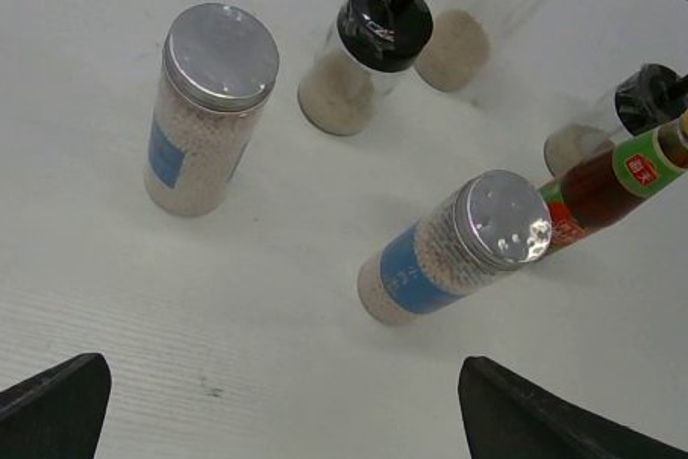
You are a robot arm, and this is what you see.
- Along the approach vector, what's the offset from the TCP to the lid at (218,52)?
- Around 8 inches
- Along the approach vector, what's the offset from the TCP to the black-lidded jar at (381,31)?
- Around 11 inches
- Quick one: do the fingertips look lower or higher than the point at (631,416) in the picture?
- Higher
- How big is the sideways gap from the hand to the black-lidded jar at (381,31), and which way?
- 2 inches right
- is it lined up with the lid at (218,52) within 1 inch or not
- No
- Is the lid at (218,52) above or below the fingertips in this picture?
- Above
